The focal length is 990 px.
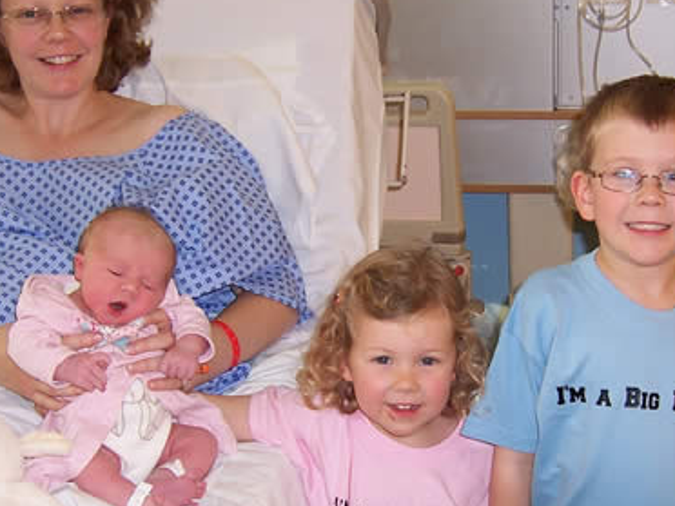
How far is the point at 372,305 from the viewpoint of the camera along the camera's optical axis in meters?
1.25

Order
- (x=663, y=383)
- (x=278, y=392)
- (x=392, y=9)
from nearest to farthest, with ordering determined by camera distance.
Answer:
1. (x=663, y=383)
2. (x=278, y=392)
3. (x=392, y=9)

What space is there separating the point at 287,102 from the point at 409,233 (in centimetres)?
44

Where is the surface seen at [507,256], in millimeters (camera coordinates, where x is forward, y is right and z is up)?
(2679, 462, -10)

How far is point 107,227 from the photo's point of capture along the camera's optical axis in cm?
136

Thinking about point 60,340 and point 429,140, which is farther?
point 429,140

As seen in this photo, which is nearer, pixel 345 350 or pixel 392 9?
pixel 345 350

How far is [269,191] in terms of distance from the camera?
1826mm

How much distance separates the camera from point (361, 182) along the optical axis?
1.83 meters

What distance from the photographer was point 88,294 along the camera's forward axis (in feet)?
4.40

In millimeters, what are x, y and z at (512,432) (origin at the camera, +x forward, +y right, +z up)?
(1215, 219, -224)

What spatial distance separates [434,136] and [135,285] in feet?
3.08

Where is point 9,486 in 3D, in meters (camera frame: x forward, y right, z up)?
(1.05, -0.35, -0.25)

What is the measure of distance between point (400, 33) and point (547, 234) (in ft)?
2.06

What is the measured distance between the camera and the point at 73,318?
1348mm

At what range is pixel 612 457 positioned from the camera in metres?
1.18

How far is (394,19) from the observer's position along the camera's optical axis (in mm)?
2504

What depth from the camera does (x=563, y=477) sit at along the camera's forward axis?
3.98 ft

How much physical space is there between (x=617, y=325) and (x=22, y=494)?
2.31 ft

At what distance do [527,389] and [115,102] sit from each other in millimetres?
935

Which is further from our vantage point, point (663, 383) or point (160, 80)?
point (160, 80)

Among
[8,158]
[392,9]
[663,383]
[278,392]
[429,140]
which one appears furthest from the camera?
[392,9]
